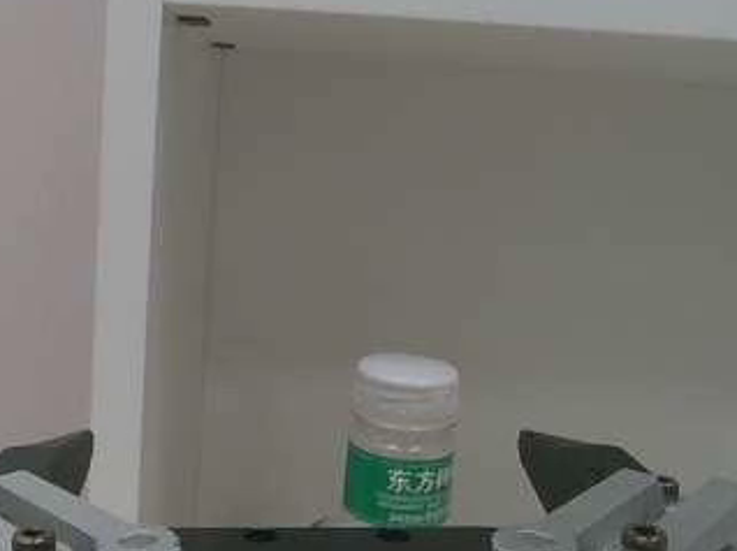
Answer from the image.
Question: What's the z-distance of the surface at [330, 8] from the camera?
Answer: About 28.7 cm

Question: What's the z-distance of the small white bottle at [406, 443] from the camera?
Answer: About 33.4 cm

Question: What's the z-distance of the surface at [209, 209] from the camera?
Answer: About 51.0 cm

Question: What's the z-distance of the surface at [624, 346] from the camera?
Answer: About 57.1 cm

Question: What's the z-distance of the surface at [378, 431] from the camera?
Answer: About 33.5 cm

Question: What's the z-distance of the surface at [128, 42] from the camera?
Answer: About 28.5 cm

